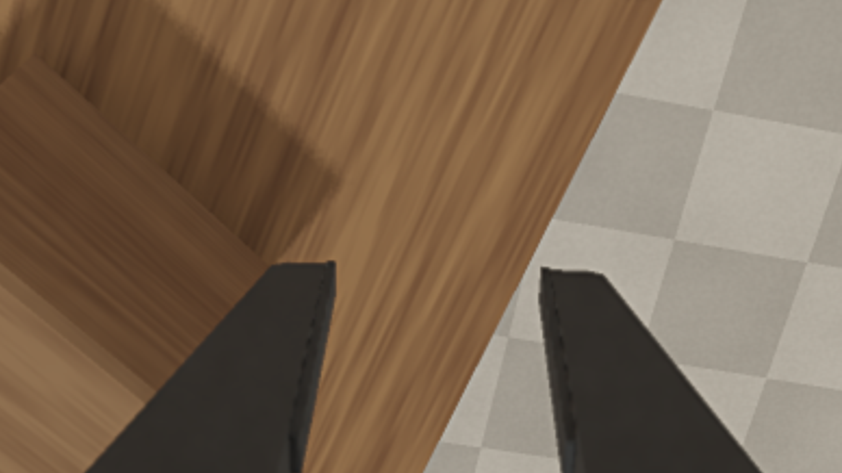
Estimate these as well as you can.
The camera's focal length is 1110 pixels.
Figure out whether the spot at 728,9 lies left or right of the hand. -> Right.
The spot at 402,419 is the target. How far do I shift sideways and vertically to align? -> Left 0.01 m, then down 0.06 m.
How far ahead of your fingertips is the spot at 728,9, counting only the way the gripper faces? -> ~0.06 m.
Estimate depth: the spot at 402,419. -> ~0.19 m.
In the robot's wrist image, does the tool tip move up or down to aim at the spot at 728,9? -> Up.
